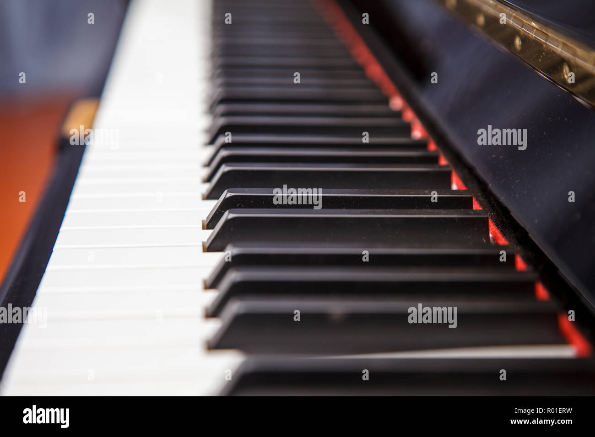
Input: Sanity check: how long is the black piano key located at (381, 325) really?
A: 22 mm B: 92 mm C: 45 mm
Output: B
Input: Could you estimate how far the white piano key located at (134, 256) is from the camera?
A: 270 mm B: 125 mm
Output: A
